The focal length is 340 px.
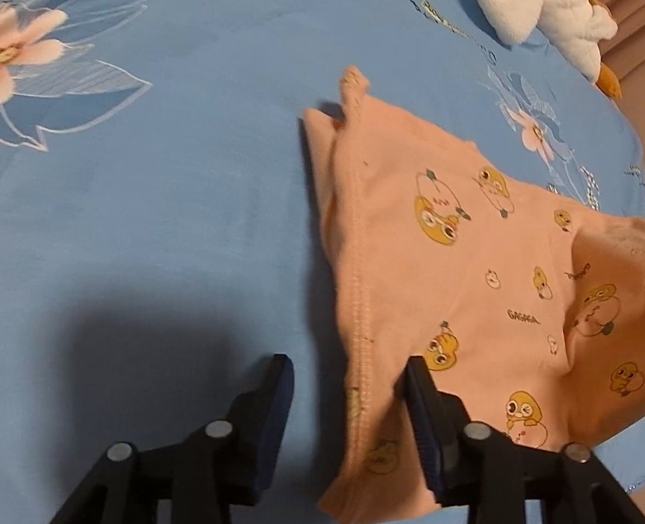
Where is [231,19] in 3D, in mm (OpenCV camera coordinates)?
(-72, -182, 204)

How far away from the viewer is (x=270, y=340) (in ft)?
0.440

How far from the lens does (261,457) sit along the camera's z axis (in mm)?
71

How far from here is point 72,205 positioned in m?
0.118

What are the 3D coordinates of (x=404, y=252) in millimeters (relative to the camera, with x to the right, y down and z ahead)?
(36, -4, 150)

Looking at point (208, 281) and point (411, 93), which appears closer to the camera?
point (208, 281)

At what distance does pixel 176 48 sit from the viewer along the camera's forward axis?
17.4 centimetres

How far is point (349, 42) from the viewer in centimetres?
24.7

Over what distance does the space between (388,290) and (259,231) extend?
0.203 ft

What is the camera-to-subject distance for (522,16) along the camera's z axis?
0.390 meters

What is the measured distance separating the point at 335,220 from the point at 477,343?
0.294 feet

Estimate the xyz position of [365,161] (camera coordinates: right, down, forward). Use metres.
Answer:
(0.020, -0.049, 0.161)

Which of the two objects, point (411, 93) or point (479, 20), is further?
point (479, 20)

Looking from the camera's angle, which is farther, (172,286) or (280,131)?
(280,131)

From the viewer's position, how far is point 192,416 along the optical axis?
110mm

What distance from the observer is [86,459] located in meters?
0.087

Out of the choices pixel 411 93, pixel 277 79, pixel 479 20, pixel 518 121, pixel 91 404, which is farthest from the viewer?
pixel 479 20

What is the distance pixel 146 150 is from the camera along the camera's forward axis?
14.2cm

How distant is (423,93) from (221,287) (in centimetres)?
23.9

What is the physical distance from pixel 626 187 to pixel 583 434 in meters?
0.634

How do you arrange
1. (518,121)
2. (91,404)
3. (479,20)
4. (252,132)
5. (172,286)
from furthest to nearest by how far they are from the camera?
(479,20) > (518,121) > (252,132) > (172,286) > (91,404)

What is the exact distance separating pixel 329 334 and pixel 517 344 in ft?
0.338
